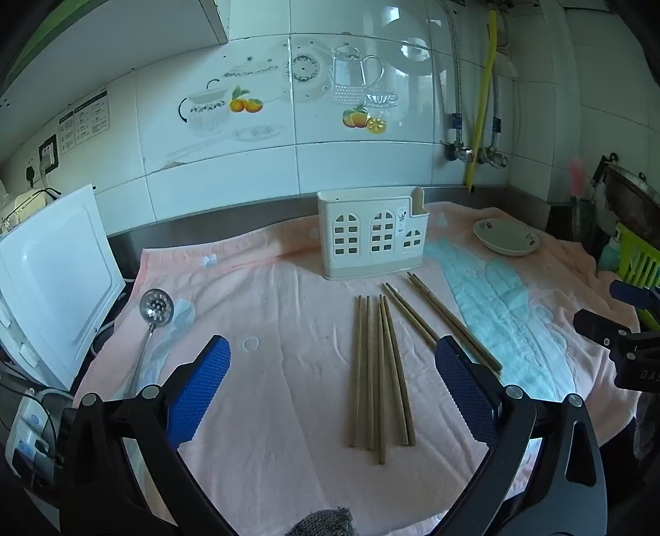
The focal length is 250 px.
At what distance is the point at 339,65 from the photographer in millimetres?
399

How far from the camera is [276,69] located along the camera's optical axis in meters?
0.376

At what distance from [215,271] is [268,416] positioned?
0.323 m

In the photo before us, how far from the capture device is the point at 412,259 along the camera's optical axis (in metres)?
0.460

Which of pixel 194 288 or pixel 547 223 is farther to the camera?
pixel 547 223

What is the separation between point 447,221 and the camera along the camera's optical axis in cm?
60.3

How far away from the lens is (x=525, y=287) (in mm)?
382

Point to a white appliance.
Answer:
(50,280)

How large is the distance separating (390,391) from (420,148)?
20.65 inches

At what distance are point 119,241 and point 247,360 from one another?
1.442 feet

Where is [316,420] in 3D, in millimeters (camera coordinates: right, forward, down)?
(-16, 224, 157)

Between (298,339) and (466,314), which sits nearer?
(298,339)

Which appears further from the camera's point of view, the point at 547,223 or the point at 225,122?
the point at 547,223

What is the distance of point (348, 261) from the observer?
0.433 metres

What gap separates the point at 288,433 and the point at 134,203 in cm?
53.7

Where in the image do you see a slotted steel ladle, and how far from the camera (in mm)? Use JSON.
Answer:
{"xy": [155, 313], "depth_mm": 337}

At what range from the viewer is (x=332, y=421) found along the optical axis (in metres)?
0.223

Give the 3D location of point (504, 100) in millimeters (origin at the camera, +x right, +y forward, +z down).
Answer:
(507, 499, -491)

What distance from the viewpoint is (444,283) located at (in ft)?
1.383

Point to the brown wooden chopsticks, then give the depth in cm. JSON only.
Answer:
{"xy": [382, 371], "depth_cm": 27.2}
